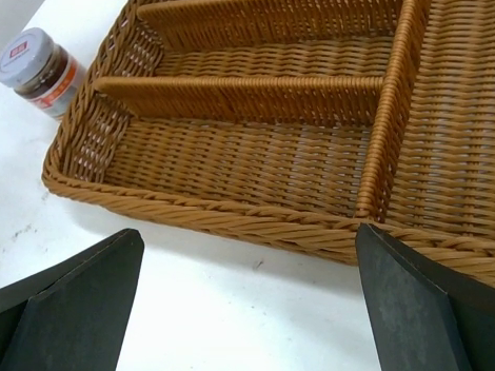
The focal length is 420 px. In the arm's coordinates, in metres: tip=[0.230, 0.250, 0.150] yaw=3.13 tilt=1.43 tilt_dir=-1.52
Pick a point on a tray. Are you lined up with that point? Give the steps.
Tray: at (490, 173)
Spot straight below the gripper: (343, 315)
Error right in the picture ~ 0.100 m
Error up in the picture ~ 0.069 m
Picture right, in the arm's axes = (cos(yaw), sin(yaw)) = (cos(3.13), sin(3.13)) = (-1.000, 0.012)
Picture up, in the arm's axes = (-sin(yaw), cos(yaw)) = (-0.012, -1.000)
Move = error right * picture right + error up * picture up = 0.100 * (-1.000, 0.012) + 0.069 * (-0.012, -1.000) = (-0.101, -0.068) m
New position = tip + move = (0.230, 0.250) + (-0.101, -0.068) = (0.129, 0.182) m
Distance to move = sqrt((-0.101)**2 + (-0.068)**2) = 0.122 m
Lined up (within 0.02 m)? 0.122 >= 0.02, so no
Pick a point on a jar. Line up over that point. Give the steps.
Jar: at (34, 66)
Spot straight below the gripper: (343, 315)
Error right in the picture ~ -0.230 m
Error up in the picture ~ 0.217 m
Picture right, in the arm's axes = (cos(yaw), sin(yaw)) = (cos(3.13), sin(3.13)) = (-1.000, 0.012)
Picture up, in the arm's axes = (-sin(yaw), cos(yaw)) = (-0.012, -1.000)
Move = error right * picture right + error up * picture up = -0.230 * (-1.000, 0.012) + 0.217 * (-0.012, -1.000) = (0.227, -0.220) m
New position = tip + move = (0.230, 0.250) + (0.227, -0.220) = (0.457, 0.030) m
Distance to move = sqrt(0.227**2 + (-0.220)**2) = 0.316 m
Already lined up (within 0.02 m)? 0.316 >= 0.02, so no
